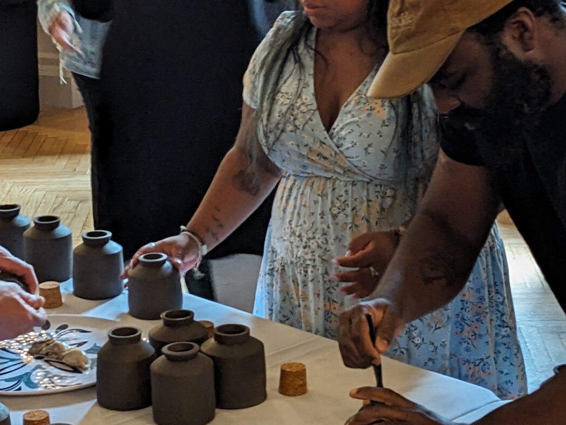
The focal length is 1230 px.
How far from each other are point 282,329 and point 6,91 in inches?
193

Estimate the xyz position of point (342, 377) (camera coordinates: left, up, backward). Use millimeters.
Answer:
(-93, -259, -1966)

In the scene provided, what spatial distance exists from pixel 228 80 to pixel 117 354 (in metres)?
1.35

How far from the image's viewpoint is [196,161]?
312 cm

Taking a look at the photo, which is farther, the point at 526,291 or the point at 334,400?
the point at 526,291

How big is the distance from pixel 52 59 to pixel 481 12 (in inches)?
232

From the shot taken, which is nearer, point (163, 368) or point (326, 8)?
point (163, 368)

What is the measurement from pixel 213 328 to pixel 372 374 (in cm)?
27

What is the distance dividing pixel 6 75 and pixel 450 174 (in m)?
5.14

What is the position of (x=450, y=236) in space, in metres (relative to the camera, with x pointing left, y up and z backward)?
(-0.26, -0.04, -1.96)

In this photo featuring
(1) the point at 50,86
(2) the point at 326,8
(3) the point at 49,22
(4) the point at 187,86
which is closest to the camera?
(2) the point at 326,8

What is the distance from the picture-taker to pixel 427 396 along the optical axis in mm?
1868

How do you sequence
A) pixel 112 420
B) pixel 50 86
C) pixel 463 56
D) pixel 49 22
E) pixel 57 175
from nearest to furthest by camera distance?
1. pixel 463 56
2. pixel 112 420
3. pixel 49 22
4. pixel 57 175
5. pixel 50 86

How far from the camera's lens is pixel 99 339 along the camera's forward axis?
7.02ft

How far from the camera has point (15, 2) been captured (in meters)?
6.55

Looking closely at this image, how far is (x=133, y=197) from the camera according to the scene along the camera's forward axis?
10.5 ft

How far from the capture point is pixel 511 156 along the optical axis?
1717mm

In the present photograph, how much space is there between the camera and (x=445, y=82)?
62.5 inches

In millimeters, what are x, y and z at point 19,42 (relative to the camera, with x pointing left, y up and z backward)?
(1449, 933, -6672)

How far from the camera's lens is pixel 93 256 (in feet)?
7.64

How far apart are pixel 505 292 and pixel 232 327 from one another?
676 millimetres

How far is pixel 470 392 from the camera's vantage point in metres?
1.88

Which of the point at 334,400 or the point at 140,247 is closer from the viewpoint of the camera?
the point at 334,400
